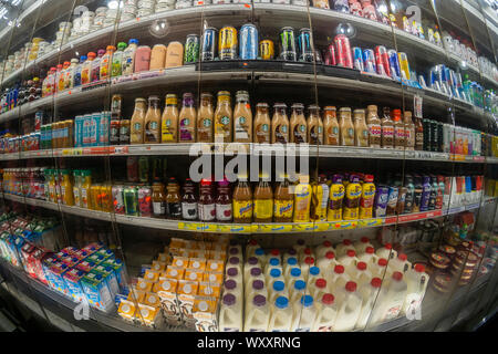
Input: How far does the yellow bottle seen at (302, 199) lie from the point of view of this shot? No need to be exact. Answer in a sentence.
Output: The camera is separated from the yellow bottle seen at (302, 199) by 936 mm.
Input: The beige coffee bottle seen at (242, 118) is how far from the camera? No need to be exact. Answer in a sentence.
Output: The beige coffee bottle seen at (242, 118) appears at a camera distance of 907 mm.
Input: Tell me the distance between the camera and the plastic bottle seen at (348, 308). No need to be exact. Answer in a sentence.
Output: The distance between the camera and the plastic bottle seen at (348, 308) comes out to 809 mm.
Input: Which of the orange juice carton seen at (168, 300) and the spot at (411, 191) is at the greater distance from the camera? Answer in a sentence.
Output: Of the two, the orange juice carton seen at (168, 300) and the spot at (411, 191), the farther is the spot at (411, 191).
Input: Which is the far one, the spot at (51, 190) or the spot at (283, 193)? Answer in a sentence.
Output: Of the spot at (51, 190) and the spot at (283, 193), the one sitting further away is the spot at (51, 190).
Input: Tell me how far into the scene the energy drink can seen at (248, 42) sits, measured from the camera. No need to be exact. Answer in a sentence.
Output: Measured from the camera, the energy drink can seen at (248, 42) is 966 mm away.
